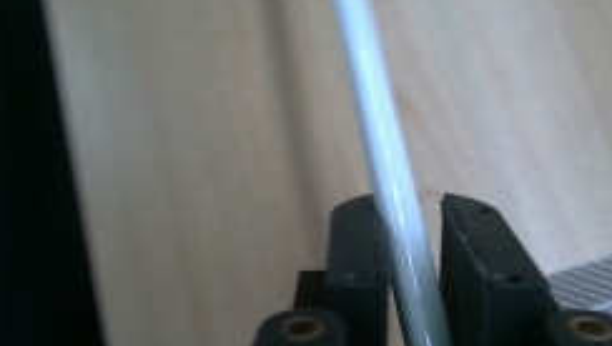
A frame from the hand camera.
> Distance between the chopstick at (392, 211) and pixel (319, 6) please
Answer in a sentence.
It comes to 10 centimetres.
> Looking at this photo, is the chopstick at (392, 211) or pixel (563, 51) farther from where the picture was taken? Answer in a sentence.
Pixel (563, 51) is the more distant one.
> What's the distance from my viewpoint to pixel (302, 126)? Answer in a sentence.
The depth is 16 centimetres.
